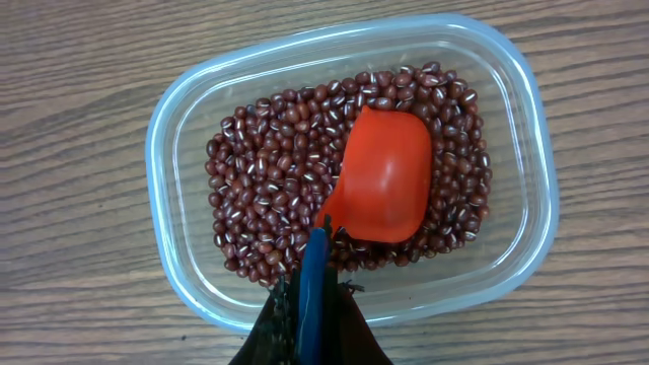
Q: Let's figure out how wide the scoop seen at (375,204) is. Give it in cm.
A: 3.9 cm
